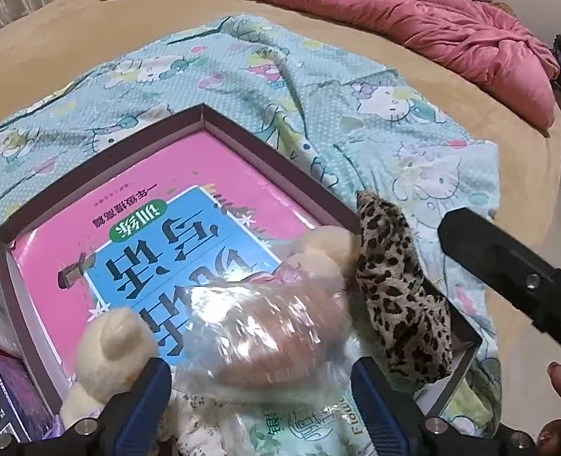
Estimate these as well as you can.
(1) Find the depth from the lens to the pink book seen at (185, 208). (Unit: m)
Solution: Maybe 0.235 metres.
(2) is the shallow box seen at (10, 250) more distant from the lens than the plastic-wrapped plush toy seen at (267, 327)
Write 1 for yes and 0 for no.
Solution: 1
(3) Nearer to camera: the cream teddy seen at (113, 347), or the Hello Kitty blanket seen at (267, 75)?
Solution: It's the cream teddy.
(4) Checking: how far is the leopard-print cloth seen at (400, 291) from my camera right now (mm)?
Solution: About 139 millimetres.
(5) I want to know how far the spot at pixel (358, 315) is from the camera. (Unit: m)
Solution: I'd estimate 0.165 metres.
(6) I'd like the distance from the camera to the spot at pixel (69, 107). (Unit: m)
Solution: Roughly 0.327 metres.
